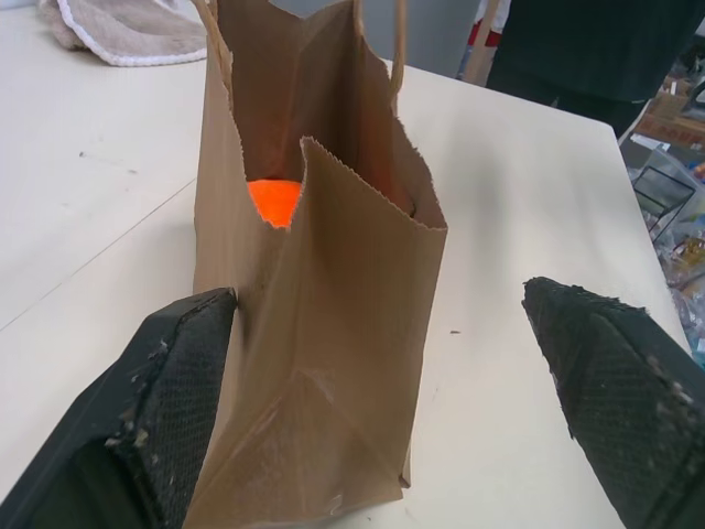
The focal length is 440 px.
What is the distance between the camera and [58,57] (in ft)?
1.489

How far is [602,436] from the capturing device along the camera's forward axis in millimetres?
73

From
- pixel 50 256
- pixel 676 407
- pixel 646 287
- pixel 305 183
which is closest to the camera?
pixel 676 407

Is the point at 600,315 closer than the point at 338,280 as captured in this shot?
Yes

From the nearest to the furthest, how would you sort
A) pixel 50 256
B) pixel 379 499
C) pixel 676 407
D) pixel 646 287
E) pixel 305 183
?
pixel 676 407
pixel 305 183
pixel 379 499
pixel 50 256
pixel 646 287

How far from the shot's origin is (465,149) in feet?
1.522

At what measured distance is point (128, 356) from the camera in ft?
0.216

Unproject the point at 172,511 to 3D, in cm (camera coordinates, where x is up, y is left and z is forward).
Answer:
(-3.7, 2.7, 6.5)

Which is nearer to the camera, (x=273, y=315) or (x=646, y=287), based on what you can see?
(x=273, y=315)

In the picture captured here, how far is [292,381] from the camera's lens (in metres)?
0.124

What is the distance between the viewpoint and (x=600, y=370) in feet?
0.237

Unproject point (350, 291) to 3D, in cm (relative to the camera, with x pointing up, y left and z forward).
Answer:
(-0.6, 0.0, 10.9)

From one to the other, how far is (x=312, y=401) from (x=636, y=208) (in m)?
0.440

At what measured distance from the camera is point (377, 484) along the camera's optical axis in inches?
6.92

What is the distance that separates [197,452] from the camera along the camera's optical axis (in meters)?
0.075

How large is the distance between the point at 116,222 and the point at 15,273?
0.217 feet

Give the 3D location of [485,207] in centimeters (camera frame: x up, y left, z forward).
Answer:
(5.4, -11.8, 38.8)

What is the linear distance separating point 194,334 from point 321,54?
17.0 cm

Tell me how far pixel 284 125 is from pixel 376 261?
151 millimetres

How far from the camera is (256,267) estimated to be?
0.095 metres

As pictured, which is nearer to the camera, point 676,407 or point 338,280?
point 676,407

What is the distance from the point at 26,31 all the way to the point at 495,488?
25.03 inches
